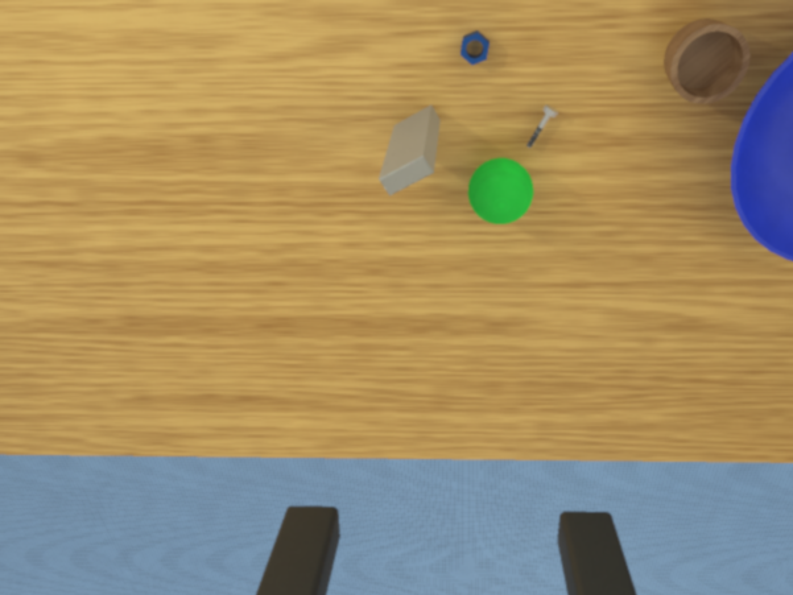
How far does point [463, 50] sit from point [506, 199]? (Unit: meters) 0.091
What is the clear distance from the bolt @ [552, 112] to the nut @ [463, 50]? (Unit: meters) 0.047
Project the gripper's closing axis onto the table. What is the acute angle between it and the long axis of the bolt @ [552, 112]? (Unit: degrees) 63
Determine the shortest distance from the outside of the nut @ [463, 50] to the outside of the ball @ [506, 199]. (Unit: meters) 0.058
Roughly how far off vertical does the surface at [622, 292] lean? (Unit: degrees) 90
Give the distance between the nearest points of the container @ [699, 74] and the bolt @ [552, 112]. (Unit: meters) 0.067
